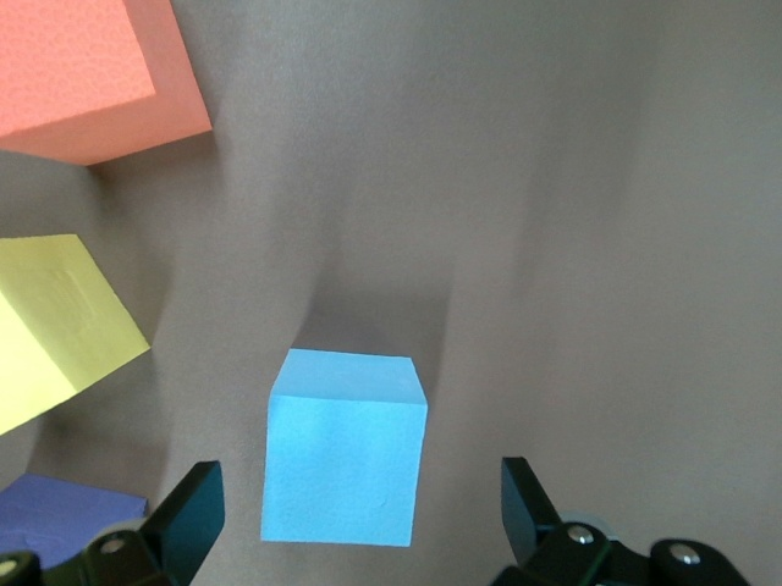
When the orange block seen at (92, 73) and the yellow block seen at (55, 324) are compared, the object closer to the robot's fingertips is the yellow block.
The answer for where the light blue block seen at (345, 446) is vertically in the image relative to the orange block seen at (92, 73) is down.
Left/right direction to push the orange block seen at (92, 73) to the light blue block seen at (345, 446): right.
